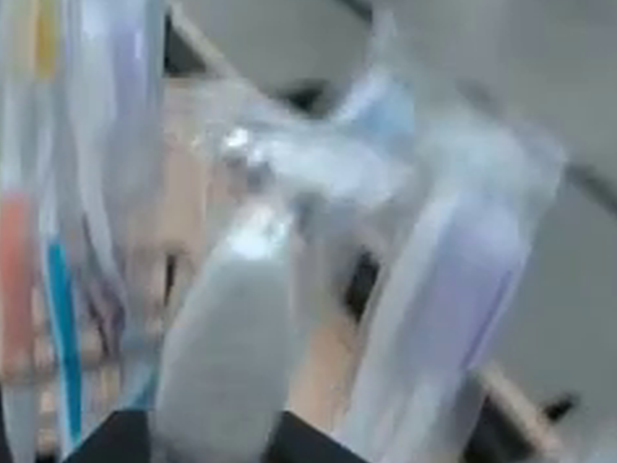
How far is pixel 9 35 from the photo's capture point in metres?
0.20

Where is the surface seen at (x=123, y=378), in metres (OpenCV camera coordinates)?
(-0.055, 0.044, 0.244)

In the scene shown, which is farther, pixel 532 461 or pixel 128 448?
pixel 532 461

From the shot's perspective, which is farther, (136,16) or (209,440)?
(136,16)

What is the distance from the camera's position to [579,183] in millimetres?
2235

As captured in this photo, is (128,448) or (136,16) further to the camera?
(136,16)

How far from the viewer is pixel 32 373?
0.23 meters

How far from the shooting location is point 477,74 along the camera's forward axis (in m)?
2.64

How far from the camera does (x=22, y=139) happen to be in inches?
8.57

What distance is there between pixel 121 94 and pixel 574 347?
1.67 meters

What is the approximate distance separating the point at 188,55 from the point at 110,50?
0.41m

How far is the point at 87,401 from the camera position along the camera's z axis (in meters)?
0.24

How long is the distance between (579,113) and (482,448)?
7.580 feet

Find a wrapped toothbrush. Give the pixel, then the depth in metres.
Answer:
[225, 360], 0.096 metres

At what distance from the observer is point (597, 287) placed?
1.91 metres

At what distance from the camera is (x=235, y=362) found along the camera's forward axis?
9.6 cm

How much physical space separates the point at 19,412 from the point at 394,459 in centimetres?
11.8

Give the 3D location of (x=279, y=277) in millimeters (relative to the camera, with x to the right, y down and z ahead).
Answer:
(-3, 5, 95)
